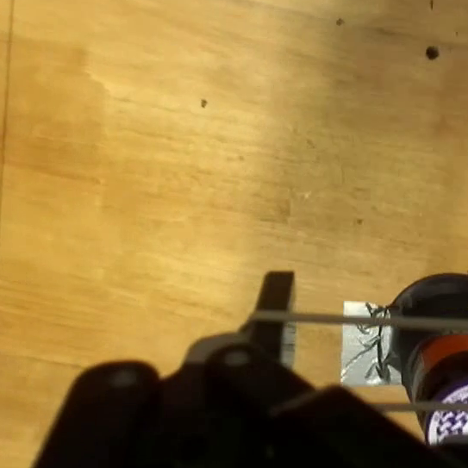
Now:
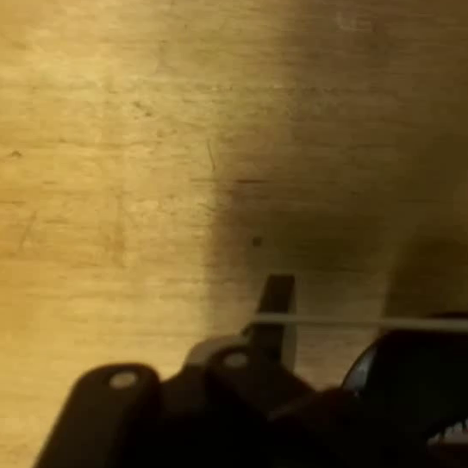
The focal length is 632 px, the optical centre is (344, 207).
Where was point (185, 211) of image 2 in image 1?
[323, 200]
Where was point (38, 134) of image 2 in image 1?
[254, 149]
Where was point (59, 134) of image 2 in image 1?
[265, 150]
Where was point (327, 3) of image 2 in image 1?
[417, 102]
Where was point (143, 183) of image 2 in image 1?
[305, 182]
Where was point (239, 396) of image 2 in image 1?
on the gripper
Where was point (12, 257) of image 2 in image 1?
[231, 211]
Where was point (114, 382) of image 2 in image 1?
on the gripper
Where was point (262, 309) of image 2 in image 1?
on the gripper
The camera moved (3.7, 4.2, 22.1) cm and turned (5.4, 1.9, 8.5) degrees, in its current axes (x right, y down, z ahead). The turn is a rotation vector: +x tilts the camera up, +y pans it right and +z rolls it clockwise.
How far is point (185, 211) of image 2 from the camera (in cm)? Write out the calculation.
Match in image 1: (323, 200)
Lens distortion: small
With the camera's turn undone = (323, 200) rotated by (-5.4, -1.9, -8.5) degrees = (306, 264)
Parallax in x = 306 - 185 = 121 px
Pixels from centre = 306 - 344 = -38 px
Depth = (focal length * move right - pixels from centre * move ahead) / parallax = (632 * 3.7 - (-38) * 22.1) / 121 = (2338.4 - (-839.8)) / 121 = 3178.2 / 121 = 26.3 cm
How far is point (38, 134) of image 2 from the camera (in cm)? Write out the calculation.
Match in image 1: (254, 149)
Lens distortion: small
With the camera's turn undone = (254, 149) rotated by (-5.4, -1.9, -8.5) degrees = (230, 224)
Parallax in x = 230 - 38 = 192 px
Pixels from centre = 230 - 344 = -114 px
Depth = (focal length * move right - pixels from centre * move ahead) / parallax = (632 * 3.7 - (-114) * 22.1) / 192 = (2338.4 - (-2519.4)) / 192 = 4857.8 / 192 = 25.3 cm
